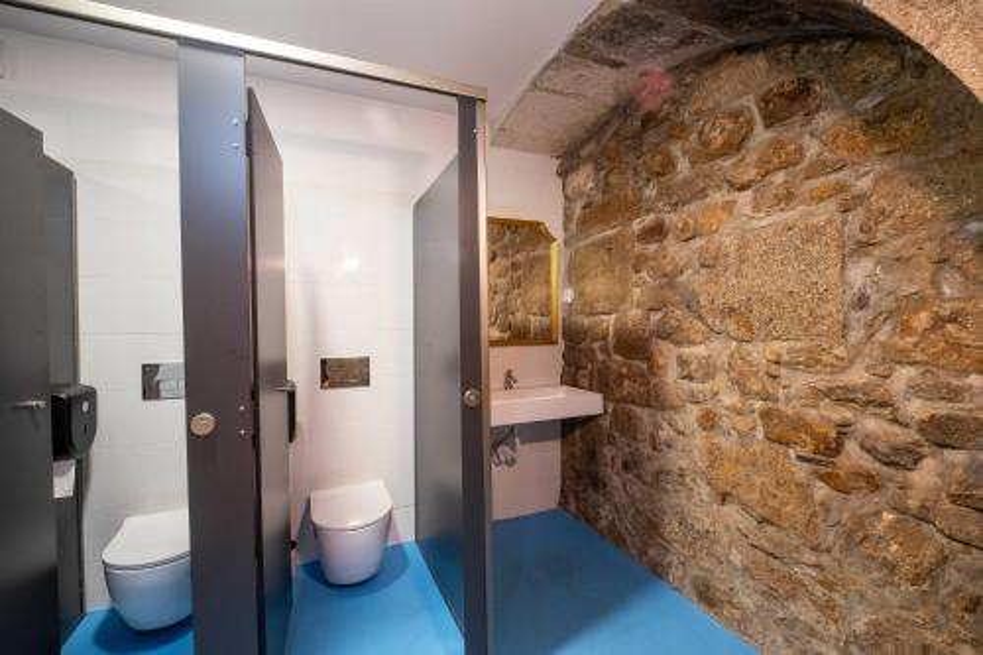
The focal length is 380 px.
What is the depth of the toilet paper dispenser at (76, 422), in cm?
149.4
